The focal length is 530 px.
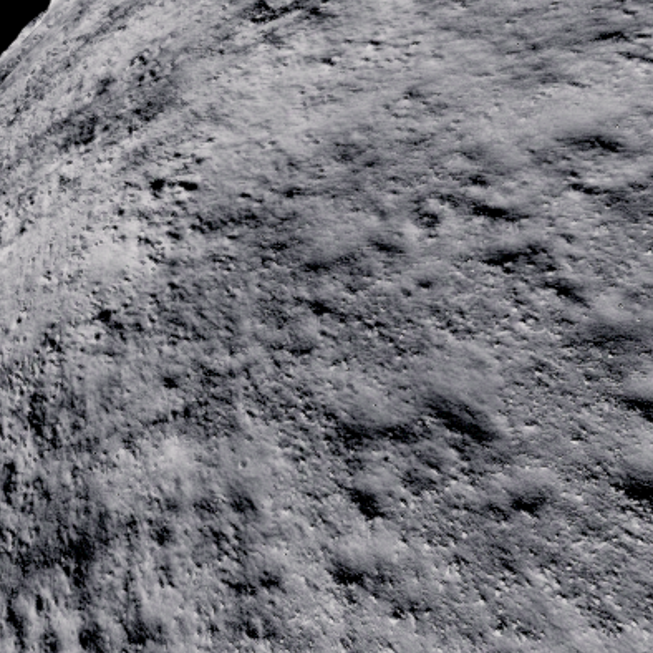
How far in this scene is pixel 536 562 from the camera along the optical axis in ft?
24.8

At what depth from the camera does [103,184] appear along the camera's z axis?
69.6 feet

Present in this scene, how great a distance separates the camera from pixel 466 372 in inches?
363

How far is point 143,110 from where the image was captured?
77.1 ft

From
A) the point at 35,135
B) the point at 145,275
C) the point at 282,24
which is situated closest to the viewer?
the point at 145,275

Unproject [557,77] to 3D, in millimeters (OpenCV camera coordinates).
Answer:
(4822, -5358, 11479)

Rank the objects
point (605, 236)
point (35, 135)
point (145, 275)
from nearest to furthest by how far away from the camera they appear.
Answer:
point (605, 236) → point (145, 275) → point (35, 135)

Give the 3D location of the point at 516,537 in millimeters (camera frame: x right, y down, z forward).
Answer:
(2385, 2682, 7787)

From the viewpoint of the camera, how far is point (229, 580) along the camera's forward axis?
934 centimetres

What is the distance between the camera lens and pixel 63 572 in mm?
11223

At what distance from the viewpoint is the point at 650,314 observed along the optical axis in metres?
8.42

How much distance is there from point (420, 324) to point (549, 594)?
4364 millimetres

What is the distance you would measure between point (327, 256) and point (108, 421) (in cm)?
681

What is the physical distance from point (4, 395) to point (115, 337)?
17.0 ft

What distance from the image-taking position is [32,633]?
10795 mm

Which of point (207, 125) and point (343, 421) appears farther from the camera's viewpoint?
point (207, 125)

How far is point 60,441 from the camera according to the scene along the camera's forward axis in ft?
44.5

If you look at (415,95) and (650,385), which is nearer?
(650,385)

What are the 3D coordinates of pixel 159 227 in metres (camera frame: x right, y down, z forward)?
(-5.53, -3.27, 16.58)

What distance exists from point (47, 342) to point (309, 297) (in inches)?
405

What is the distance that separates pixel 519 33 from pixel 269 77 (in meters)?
8.81

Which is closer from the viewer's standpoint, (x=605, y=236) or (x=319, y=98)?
(x=605, y=236)

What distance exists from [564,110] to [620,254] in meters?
3.73
